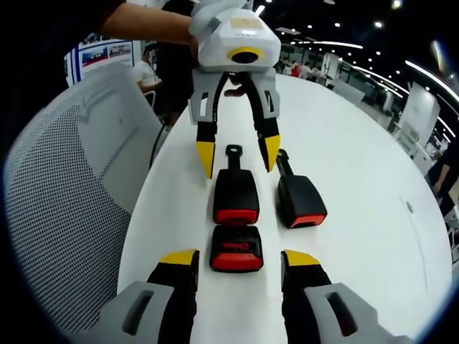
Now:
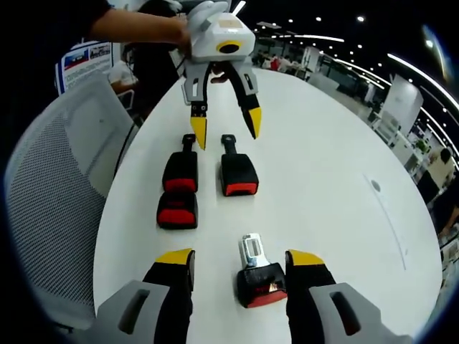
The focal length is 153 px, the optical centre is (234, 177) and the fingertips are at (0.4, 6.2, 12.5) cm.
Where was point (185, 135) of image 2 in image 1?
[228, 145]
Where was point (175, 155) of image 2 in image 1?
[222, 172]
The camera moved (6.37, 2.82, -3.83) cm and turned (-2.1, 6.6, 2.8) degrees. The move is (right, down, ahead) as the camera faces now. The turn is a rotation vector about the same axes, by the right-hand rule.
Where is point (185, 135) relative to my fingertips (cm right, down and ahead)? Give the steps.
Match in image 1: (228, 145)
Lens distortion: too large to triangulate
Depth ≈ 30.1 cm
Right of the camera ≈ -10.3 cm
Down from the camera ≈ -9.0 cm
Offset = (right, down, depth) − fingertips = (-10.3, -9.0, 30.1) − (0.4, 6.2, 12.5) = (-10.7, -15.2, 17.6) cm
Between the fingers? no
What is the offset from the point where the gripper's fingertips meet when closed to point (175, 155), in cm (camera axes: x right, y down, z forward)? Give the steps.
Match in image 1: (222, 172)
Lens distortion: too large to triangulate
Depth ≈ 22.6 cm
Right of the camera ≈ -9.3 cm
Down from the camera ≈ -3.6 cm
Offset = (right, down, depth) − fingertips = (-9.3, -3.6, 22.6) − (0.4, 6.2, 12.5) = (-9.7, -9.8, 10.1) cm
Between the fingers? no
